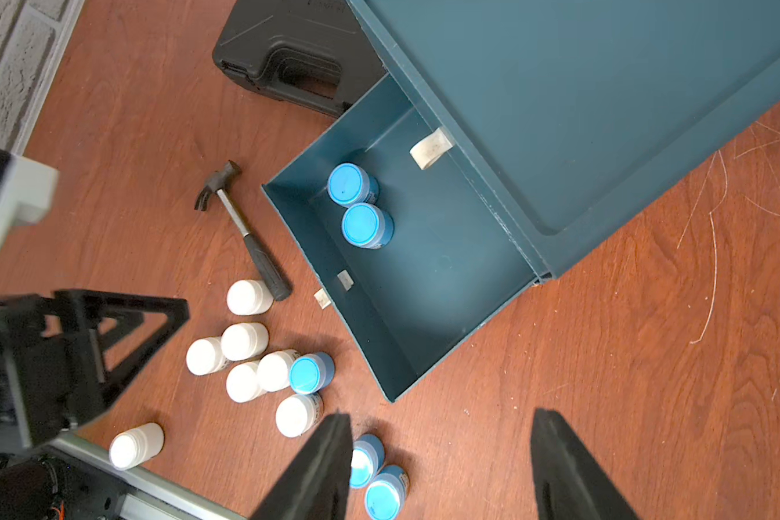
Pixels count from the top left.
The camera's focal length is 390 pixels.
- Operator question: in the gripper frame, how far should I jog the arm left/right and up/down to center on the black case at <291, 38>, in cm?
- Move the gripper 16.6 cm to the left and 6.1 cm up.
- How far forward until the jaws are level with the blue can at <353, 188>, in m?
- Looks like 0.243 m.
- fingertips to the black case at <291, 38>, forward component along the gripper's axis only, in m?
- Roughly 0.375 m ahead of the tips.
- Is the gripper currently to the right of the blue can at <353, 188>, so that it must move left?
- yes
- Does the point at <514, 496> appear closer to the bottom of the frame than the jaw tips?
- Yes.
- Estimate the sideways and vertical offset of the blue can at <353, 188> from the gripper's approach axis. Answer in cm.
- In the end effector's frame, pointing the fingers straight at the blue can at <353, 188> calls for a shift of 8.3 cm to the left and 4.0 cm down.
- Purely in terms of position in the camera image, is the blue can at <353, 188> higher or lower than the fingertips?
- In the camera image, the blue can at <353, 188> appears higher than the fingertips.
